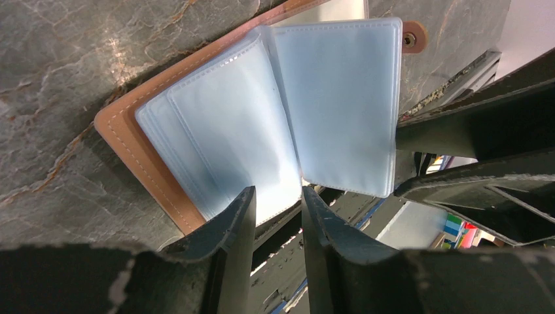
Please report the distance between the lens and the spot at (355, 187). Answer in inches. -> Looks like 6.4 inches.
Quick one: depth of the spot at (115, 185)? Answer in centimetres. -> About 11.3 centimetres.
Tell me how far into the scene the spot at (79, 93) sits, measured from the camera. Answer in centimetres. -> Estimated at 9.5 centimetres.
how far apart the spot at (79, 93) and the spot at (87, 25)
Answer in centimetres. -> Approximately 2.2 centimetres.
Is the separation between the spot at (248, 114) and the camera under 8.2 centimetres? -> nope
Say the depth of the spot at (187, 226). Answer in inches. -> Depth: 5.3 inches.
